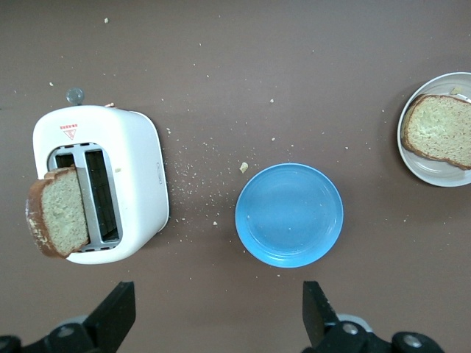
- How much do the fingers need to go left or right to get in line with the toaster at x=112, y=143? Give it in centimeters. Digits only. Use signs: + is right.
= -15.7
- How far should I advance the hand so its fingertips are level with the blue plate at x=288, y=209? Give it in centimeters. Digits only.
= 37.7
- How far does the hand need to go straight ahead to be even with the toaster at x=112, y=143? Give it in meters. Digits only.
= 0.221
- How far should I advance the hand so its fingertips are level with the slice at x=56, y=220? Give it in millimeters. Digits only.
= 176
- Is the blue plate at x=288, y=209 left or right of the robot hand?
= right
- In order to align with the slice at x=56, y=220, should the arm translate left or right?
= left
